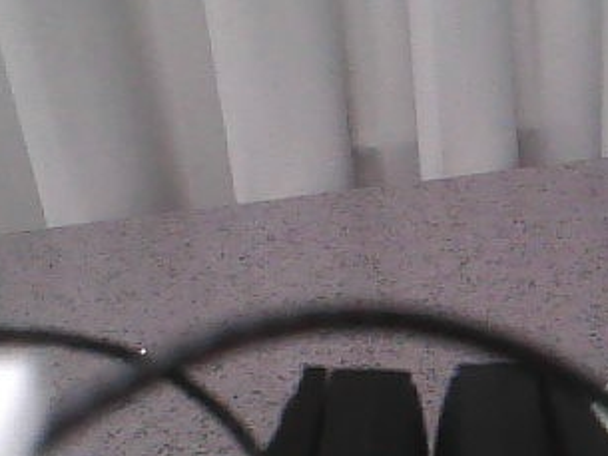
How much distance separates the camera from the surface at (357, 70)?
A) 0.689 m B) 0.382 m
A)
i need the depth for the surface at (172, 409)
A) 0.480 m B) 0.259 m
A)
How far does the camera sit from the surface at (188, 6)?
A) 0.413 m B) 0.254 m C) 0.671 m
C)
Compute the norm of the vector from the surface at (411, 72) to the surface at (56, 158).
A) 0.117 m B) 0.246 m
B)
